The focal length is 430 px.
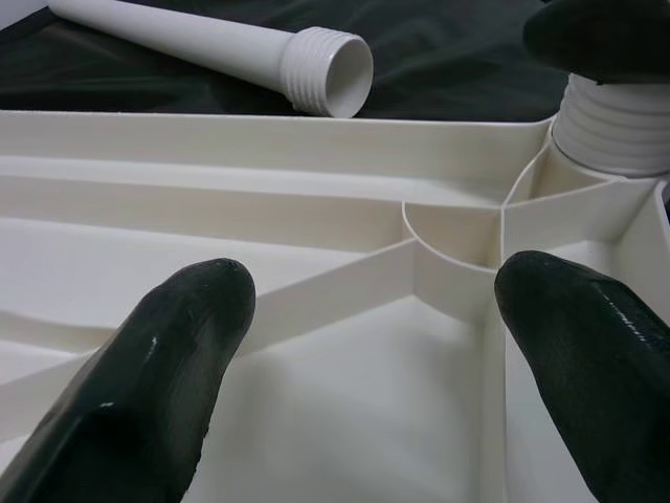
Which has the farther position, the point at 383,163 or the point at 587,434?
the point at 383,163

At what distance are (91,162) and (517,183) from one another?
21.8 centimetres

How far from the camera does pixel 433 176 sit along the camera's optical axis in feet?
0.62

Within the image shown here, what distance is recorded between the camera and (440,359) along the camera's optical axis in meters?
0.15

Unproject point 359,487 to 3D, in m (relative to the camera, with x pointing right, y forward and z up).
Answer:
(0.006, 0.124, -0.070)

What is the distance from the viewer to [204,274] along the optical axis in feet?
0.27

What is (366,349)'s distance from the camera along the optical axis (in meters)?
0.15

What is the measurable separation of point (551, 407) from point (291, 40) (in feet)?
0.76

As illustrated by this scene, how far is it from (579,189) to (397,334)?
9.0 cm

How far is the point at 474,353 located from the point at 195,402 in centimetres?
10.7

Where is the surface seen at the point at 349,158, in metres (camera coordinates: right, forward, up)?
(0.005, 0.199, 0.043)

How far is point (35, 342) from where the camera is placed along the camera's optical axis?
0.552 feet

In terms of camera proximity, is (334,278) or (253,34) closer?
(334,278)

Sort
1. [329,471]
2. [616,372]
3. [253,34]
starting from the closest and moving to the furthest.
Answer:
[616,372] → [329,471] → [253,34]

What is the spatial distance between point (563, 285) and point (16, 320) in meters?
0.20

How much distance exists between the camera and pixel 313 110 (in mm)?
249

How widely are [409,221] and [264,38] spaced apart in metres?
0.16

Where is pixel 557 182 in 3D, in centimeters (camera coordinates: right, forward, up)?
(8.8, 17.0, 2.7)

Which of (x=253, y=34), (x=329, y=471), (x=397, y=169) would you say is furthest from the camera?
(x=253, y=34)

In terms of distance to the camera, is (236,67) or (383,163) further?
(236,67)

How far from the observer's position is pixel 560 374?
7.4cm

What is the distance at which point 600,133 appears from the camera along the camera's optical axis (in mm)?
150

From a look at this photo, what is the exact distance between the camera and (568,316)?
7.4 cm
